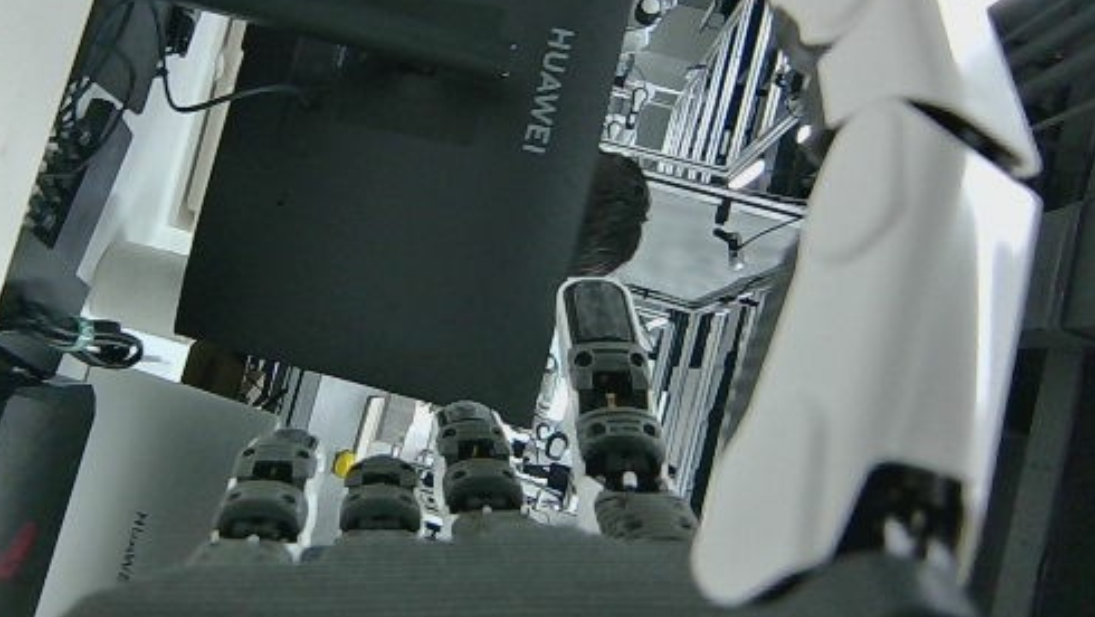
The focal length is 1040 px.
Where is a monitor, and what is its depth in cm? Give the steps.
Pixel: (389, 222)
Opposite edges: (249, 30), (602, 120)
Size in pixels = √((602 − 249)² + (120 − 30)²) = 364 px
Physical size ≈ 30.5 cm
Distance from the camera = focal length × physical size / size in pixels = 1040 × 30.5 / 364 = 87.1 cm
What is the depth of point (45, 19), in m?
0.58
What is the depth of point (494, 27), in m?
0.81
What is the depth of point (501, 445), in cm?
23.1
